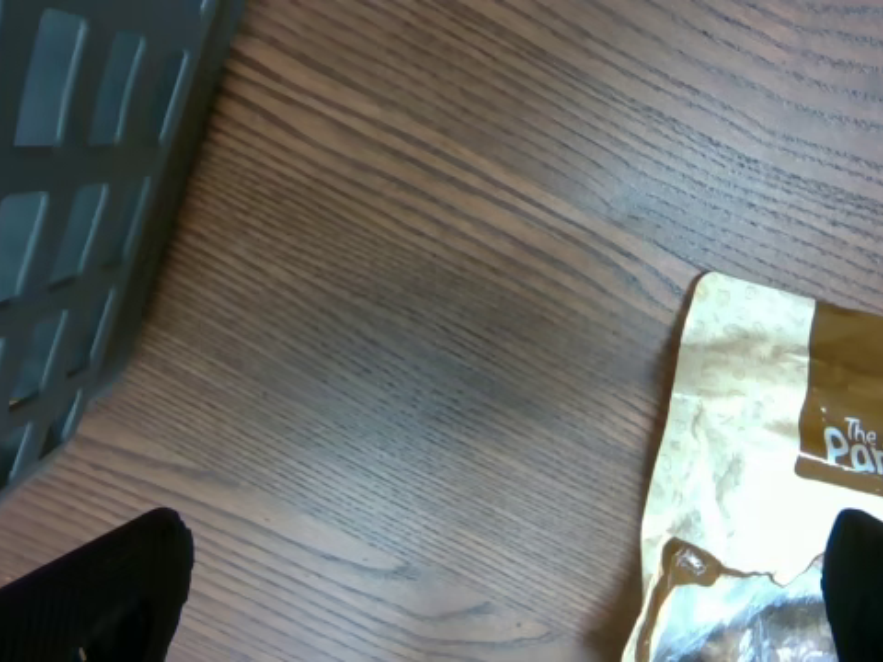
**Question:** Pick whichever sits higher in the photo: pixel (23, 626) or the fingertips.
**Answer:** The fingertips

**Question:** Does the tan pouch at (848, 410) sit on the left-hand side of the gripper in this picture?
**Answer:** No

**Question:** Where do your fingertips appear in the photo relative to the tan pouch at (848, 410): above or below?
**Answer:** Below

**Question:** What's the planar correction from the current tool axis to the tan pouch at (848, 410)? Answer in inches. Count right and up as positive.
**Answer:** (4.8, -1.7)

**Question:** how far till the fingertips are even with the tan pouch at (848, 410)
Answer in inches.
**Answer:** 4.0

